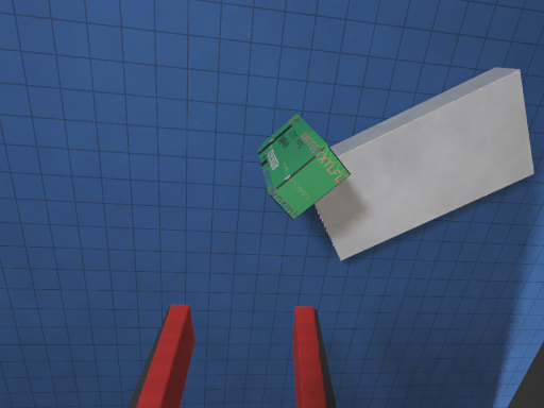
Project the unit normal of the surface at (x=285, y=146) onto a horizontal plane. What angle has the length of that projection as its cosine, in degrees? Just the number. 0
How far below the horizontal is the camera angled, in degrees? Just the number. 65
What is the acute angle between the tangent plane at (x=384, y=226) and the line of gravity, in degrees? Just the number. 90
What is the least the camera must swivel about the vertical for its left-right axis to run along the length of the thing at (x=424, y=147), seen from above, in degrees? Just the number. 25
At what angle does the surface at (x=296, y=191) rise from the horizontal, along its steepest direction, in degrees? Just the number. 0
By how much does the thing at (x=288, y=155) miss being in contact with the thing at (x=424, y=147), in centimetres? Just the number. 1
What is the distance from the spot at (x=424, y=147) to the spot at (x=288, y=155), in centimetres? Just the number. 13
